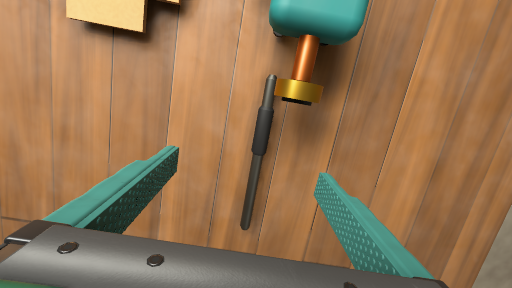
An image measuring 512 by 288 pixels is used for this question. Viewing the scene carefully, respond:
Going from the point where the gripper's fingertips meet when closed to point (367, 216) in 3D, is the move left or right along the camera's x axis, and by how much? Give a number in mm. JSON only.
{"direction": "right", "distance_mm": 76}

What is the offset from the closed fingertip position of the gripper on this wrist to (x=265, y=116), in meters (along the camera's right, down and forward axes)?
(0.019, -0.062, 0.092)

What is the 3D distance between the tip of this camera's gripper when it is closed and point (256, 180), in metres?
0.121

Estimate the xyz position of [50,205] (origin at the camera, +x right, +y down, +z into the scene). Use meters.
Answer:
(-0.315, 0.094, 0.344)

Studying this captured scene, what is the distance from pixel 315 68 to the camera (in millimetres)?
304

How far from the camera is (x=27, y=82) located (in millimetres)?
303

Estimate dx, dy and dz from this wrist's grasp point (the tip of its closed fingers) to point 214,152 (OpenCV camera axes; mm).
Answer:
(-54, -13, 122)

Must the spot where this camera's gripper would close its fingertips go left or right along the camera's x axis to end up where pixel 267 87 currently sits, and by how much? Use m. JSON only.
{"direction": "right", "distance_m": 0.022}

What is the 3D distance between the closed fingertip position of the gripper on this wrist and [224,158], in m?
0.130

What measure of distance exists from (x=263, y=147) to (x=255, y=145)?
0.45 inches

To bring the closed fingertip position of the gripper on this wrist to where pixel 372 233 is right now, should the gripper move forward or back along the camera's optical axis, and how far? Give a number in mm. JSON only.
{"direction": "back", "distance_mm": 85}

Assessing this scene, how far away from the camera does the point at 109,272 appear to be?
0.058 meters

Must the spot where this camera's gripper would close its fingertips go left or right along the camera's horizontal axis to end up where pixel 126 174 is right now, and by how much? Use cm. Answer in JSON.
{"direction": "left", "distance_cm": 6.9}

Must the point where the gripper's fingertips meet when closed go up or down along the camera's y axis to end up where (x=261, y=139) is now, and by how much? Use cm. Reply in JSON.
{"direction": "up", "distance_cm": 3.2}

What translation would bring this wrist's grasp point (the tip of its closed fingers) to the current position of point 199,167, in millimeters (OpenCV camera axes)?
(-77, 9, 127)

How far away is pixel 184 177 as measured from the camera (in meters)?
0.337

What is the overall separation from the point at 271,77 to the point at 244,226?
0.720ft

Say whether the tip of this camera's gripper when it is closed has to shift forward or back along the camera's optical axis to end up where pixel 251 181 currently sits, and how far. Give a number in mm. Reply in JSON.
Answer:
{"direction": "forward", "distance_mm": 117}

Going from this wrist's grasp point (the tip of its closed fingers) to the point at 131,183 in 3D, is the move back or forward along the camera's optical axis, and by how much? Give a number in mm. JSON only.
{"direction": "back", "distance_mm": 83}
